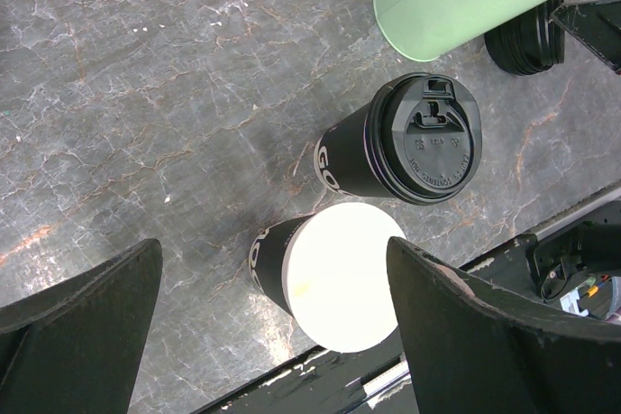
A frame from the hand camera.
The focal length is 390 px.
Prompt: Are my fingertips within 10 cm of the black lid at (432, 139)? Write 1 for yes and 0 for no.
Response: 0

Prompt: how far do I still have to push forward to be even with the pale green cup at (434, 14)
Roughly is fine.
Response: 26 cm

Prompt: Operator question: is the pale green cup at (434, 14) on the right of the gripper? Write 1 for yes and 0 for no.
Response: 1

